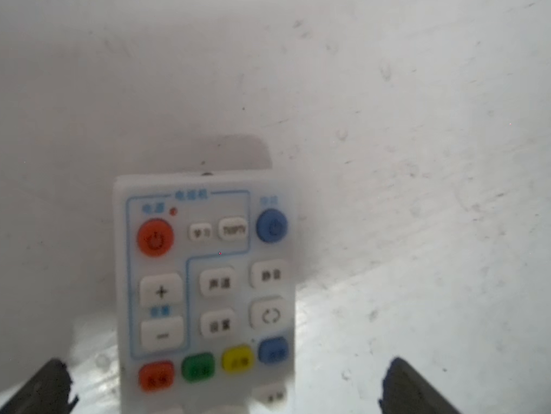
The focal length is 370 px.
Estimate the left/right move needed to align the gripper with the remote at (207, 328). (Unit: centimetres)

0.3 cm to the left, roughly.

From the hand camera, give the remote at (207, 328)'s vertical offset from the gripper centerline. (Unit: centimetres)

Go 1.2 cm up.

